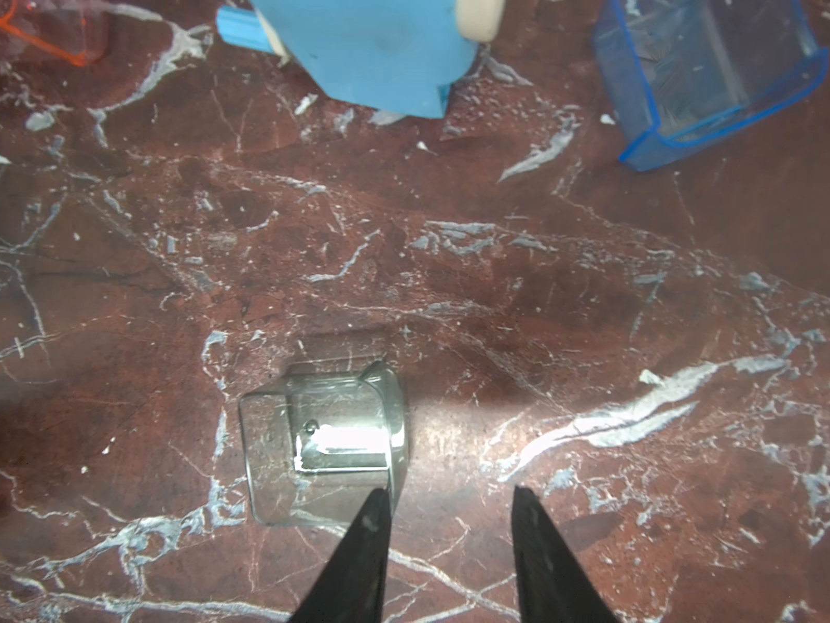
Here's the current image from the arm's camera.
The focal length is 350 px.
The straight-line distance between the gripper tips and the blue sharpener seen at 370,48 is 120 mm.
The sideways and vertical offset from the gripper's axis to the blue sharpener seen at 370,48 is 23 mm to the left and 104 mm up.
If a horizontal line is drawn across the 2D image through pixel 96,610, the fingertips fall above it.
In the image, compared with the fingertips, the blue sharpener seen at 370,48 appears higher.
